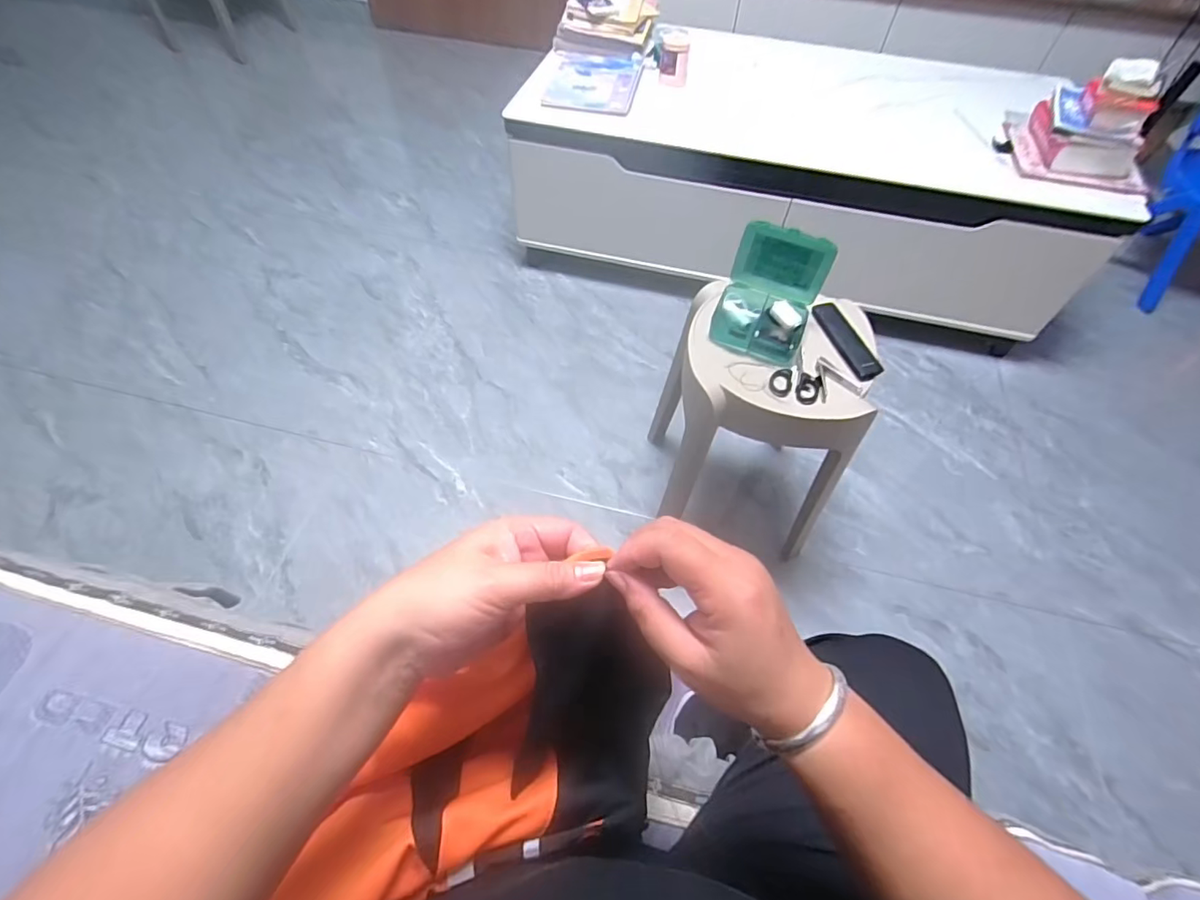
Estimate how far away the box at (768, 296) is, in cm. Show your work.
Edges: (795, 228), (748, 355)
Actual size ≈ 19.7 cm
Size in pixels = √((795 - 748)² + (355 - 228)²) = 135 px
Focal length ≈ 530 px
Depth = focal length · actual size / size in pixels = 530 · 19.7 / 135 = 77.3 cm
